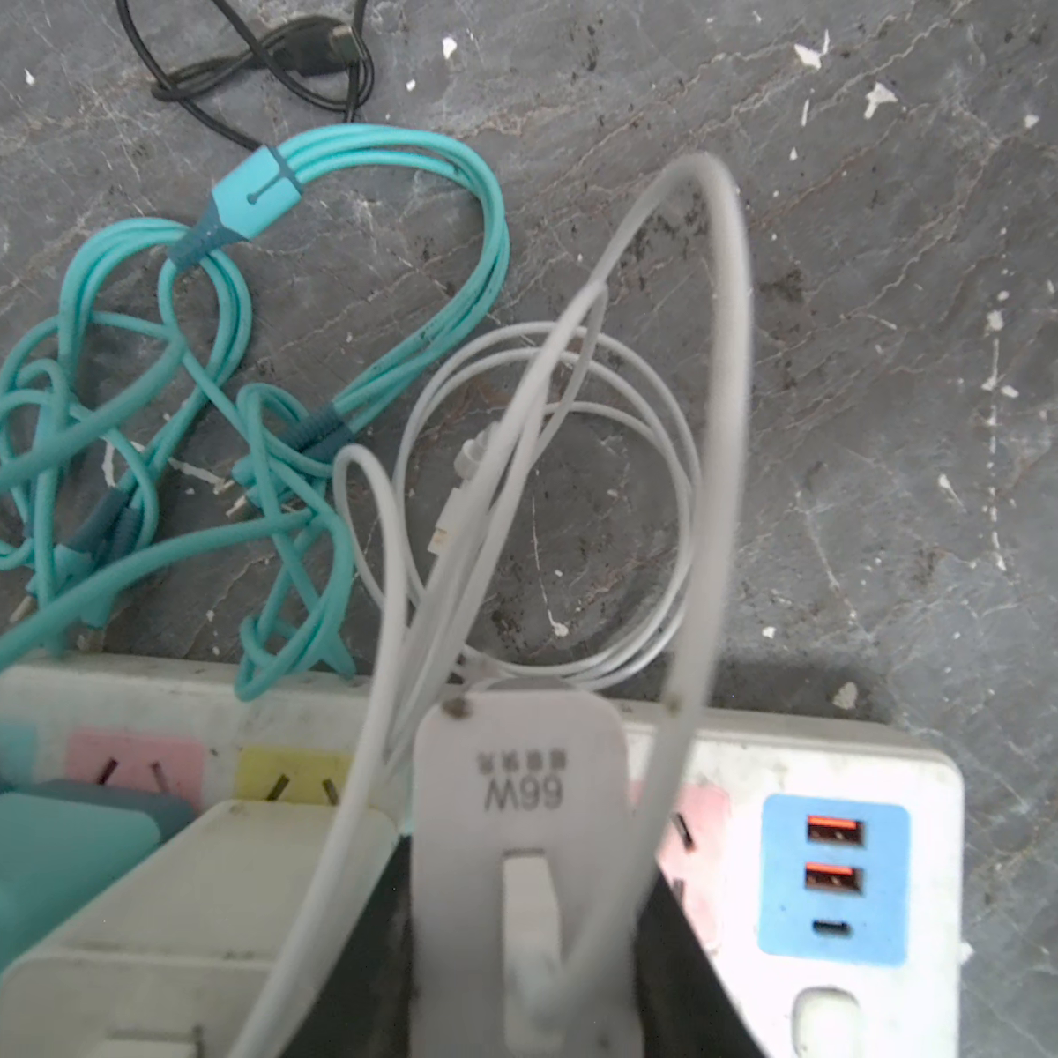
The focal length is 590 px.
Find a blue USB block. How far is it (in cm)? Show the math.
Position in the image: (834, 846)
Edges: (761, 876), (908, 884)
Span in pixels = √((908 − 761)² + (884 − 876)²) = 147 px
Real span ≈ 3.4 cm
Distance = focal length × real span ÷ span in pixels = 590 × 3.4 ÷ 147 = 13.6 cm
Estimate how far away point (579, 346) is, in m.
0.18
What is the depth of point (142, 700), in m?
0.15
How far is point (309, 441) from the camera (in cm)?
16.3
